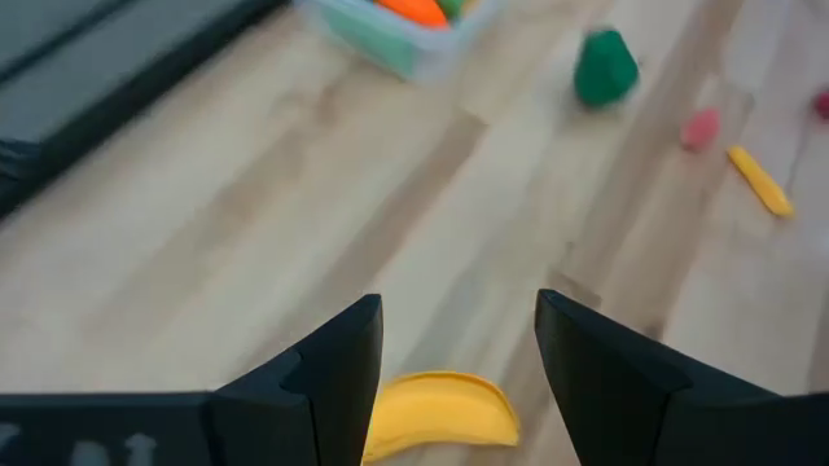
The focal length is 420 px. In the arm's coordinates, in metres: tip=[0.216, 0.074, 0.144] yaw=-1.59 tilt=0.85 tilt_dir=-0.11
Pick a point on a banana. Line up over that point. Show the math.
Banana: pixel (438, 414)
Going straight down, the gripper lands at: (414, 390)
Offset right in the picture ≈ 0.011 m
Offset up in the picture ≈ -0.012 m
Picture right, in the arm's axes = (cos(yaw), sin(yaw)) = (cos(-1.59), sin(-1.59)) = (-0.019, -1.000)
Picture up, in the arm's axes = (-sin(yaw), cos(yaw)) = (1.000, -0.019)
Move = offset right · picture right + offset up · picture up = 0.011 · (-0.019, -1.000) + (-0.012) · (1.000, -0.019) = (-0.012, -0.011) m
New position = tip + move = (0.216, 0.074) + (-0.012, -0.011) = (0.204, 0.063) m
Length of the move = √((-0.012)² + (-0.011)²) = 0.016 m
Lined up to begin with (within 0.02 m)? 0.016 < 0.02, so yes
